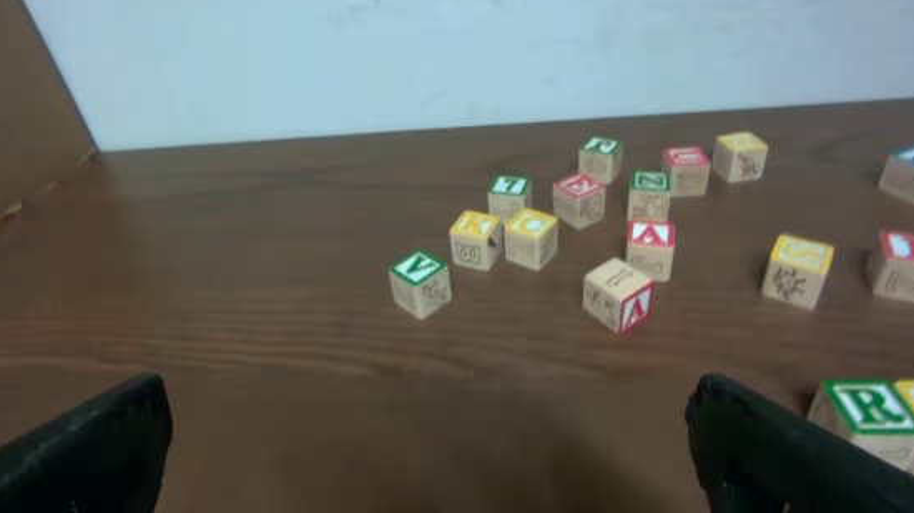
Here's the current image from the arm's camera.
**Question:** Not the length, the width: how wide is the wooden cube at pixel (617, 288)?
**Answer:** I'd put it at 2 inches.

